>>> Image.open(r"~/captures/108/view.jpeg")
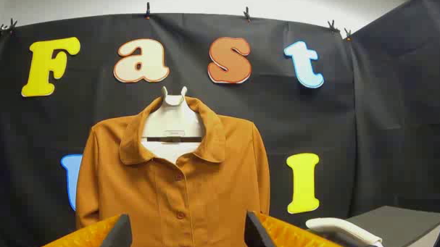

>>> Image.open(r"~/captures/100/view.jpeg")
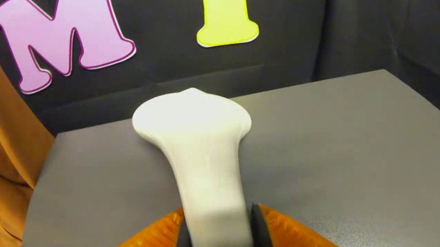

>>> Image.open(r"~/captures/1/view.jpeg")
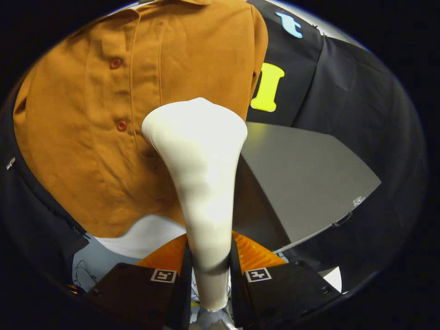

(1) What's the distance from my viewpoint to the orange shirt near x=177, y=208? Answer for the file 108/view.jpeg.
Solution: 45.7 centimeters
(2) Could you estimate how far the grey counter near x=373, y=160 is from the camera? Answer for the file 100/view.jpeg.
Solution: 17.5 centimeters
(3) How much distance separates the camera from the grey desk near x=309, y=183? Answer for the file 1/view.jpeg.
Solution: 21.9 centimeters
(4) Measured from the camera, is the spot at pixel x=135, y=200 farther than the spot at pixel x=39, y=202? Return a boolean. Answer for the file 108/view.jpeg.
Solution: false
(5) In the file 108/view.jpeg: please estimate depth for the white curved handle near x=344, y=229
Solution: 48.1 centimeters
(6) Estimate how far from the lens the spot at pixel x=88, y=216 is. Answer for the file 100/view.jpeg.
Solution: 16.0 centimeters
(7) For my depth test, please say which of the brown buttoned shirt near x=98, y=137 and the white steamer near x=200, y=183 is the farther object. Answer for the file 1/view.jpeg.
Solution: the brown buttoned shirt
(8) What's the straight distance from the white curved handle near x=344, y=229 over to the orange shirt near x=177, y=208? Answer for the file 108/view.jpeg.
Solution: 41.8 centimeters
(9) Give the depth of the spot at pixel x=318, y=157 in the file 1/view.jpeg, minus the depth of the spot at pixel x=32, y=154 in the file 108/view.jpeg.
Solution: -46.3 centimeters
